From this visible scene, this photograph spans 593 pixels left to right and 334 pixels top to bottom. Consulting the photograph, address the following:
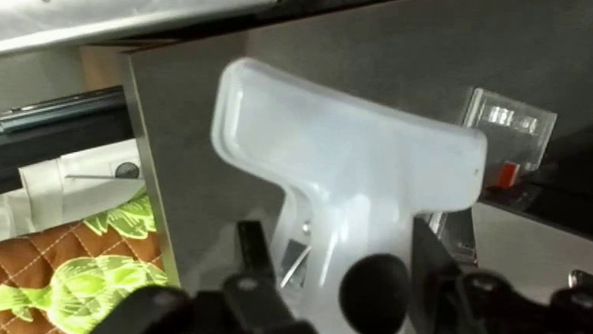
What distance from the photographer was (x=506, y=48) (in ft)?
1.03

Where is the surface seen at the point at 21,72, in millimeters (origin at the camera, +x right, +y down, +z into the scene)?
(-508, -177, 1010)

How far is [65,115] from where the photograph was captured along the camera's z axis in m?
0.32

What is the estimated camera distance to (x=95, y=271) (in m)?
0.32

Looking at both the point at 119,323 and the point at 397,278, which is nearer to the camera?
the point at 119,323

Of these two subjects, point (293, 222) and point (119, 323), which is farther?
point (293, 222)

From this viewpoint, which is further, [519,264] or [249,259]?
[519,264]

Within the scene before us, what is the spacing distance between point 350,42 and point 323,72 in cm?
1.9

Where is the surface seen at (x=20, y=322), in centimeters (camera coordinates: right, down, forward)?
(-15.9, 9.0, 30.7)

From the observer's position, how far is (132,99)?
0.25 meters

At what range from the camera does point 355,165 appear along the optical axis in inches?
6.35

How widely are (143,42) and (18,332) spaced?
0.622 ft

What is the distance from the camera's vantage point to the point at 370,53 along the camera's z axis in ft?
0.92

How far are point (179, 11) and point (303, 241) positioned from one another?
3.18 inches

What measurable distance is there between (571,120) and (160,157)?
0.24 meters

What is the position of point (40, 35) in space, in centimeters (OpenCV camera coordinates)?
(-7.8, -4.0, 16.8)

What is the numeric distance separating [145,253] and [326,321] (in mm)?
199

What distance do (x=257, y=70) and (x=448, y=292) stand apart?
0.249 feet

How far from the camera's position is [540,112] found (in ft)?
1.09

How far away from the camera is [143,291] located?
4.50 inches

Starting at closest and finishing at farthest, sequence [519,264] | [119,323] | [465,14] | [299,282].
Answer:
[119,323], [299,282], [519,264], [465,14]

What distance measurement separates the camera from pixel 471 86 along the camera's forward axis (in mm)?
310

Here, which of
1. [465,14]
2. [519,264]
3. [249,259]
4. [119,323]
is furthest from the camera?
[465,14]
